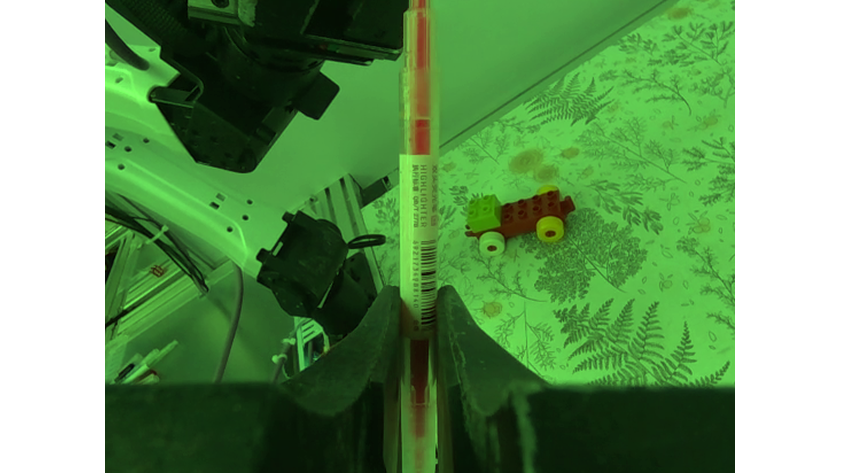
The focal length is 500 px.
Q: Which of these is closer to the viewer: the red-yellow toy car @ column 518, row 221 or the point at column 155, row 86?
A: The point at column 155, row 86
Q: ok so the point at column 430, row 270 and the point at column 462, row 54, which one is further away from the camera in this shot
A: The point at column 462, row 54
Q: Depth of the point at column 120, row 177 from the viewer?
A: 438 mm
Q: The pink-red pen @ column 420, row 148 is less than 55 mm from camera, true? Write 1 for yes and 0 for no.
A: 0
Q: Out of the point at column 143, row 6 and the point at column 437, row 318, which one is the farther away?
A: The point at column 143, row 6
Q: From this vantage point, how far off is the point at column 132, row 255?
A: 1066 mm
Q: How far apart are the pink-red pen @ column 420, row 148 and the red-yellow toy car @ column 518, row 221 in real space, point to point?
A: 410 mm
